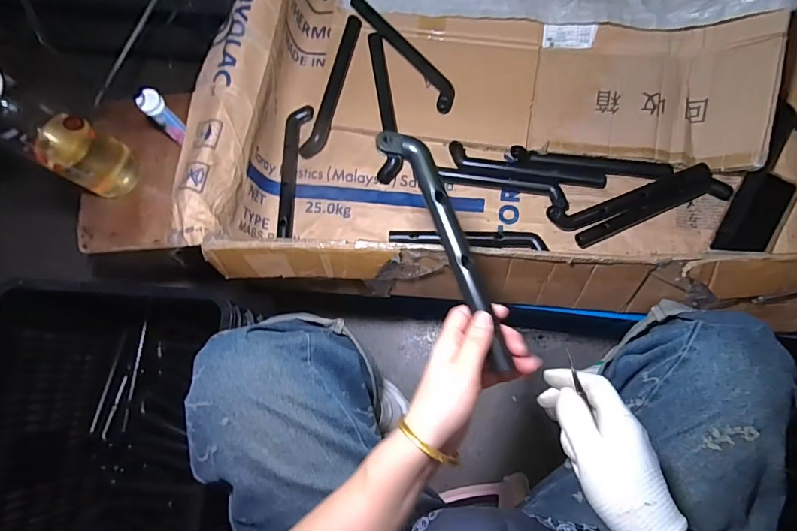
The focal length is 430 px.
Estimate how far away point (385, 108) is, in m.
0.692
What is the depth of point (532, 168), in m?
0.682
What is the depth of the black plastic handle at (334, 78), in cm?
71.0
